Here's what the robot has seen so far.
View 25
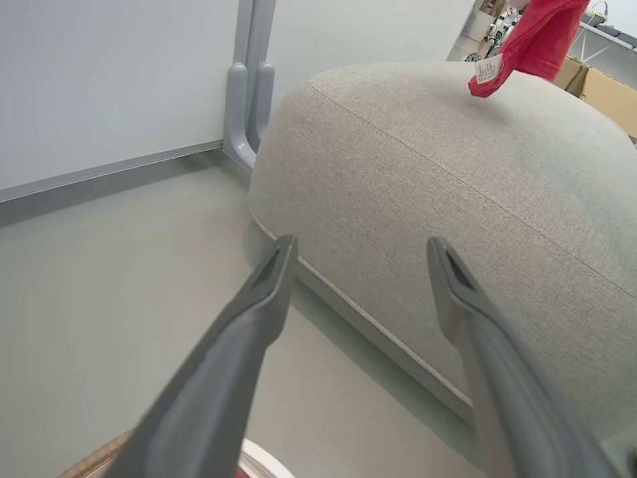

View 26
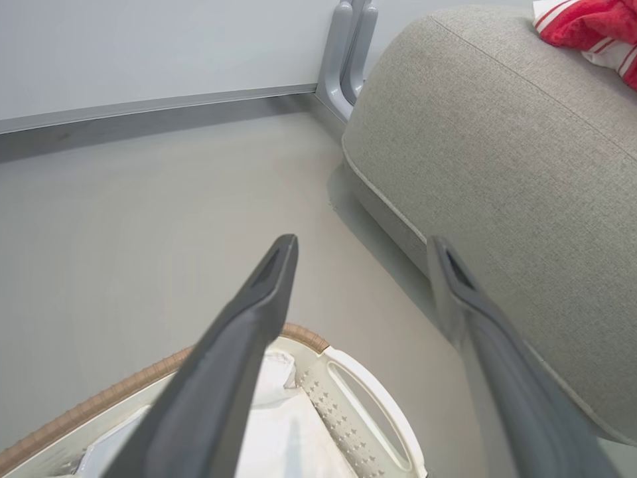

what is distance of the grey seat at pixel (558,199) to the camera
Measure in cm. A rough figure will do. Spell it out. Twenty-eight centimetres
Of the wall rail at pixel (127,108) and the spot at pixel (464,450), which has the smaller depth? The spot at pixel (464,450)
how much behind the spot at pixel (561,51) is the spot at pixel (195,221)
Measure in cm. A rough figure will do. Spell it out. Nineteen centimetres
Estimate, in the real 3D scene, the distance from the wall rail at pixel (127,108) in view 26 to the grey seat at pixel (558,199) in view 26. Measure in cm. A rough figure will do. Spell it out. Fifty-eight centimetres
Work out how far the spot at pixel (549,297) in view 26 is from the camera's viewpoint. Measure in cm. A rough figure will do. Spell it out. Thirty-two centimetres
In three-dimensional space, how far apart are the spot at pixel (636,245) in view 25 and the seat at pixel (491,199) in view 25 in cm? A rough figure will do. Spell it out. Fifteen centimetres
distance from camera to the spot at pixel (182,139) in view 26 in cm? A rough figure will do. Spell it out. Fifty-nine centimetres
